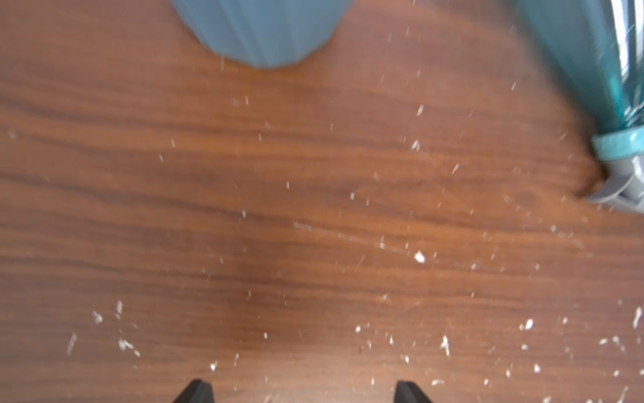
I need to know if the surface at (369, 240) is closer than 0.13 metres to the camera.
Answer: No
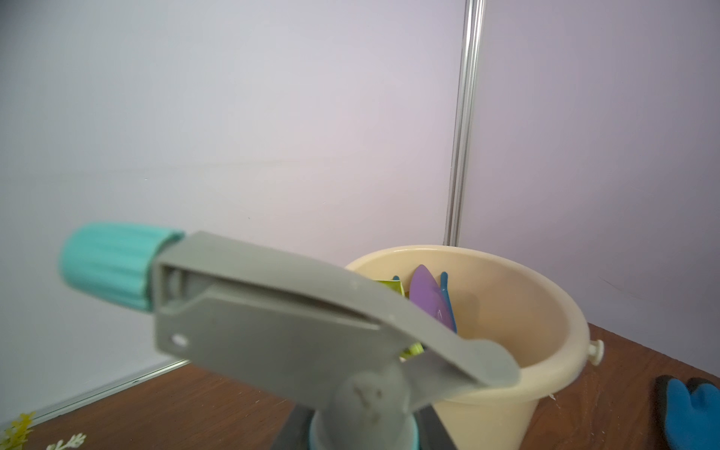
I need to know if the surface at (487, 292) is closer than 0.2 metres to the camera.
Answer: No
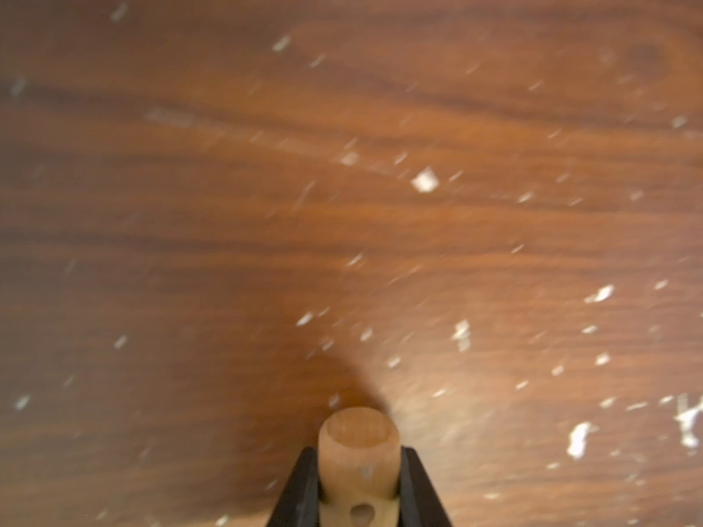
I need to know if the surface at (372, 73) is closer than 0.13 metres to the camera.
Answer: Yes
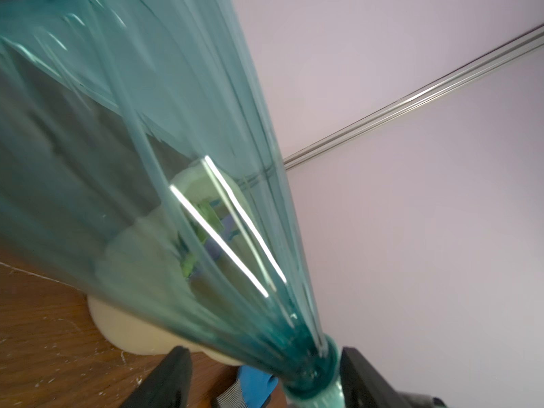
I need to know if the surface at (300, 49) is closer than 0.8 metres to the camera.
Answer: Yes
